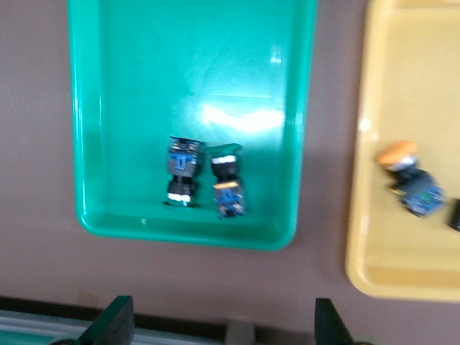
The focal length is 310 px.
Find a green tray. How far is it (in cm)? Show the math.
Position in the image: (212, 72)
Edge pixels: (74, 124), (303, 124)
Apparent size = 303 - 74 = 229 px
Real size ≈ 25.3 cm
Depth = focal length * real size / apparent size = 310 * 25.3 / 229 = 34.2 cm
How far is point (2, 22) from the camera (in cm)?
34.7
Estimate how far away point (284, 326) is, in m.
0.391
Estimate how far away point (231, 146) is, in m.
0.355
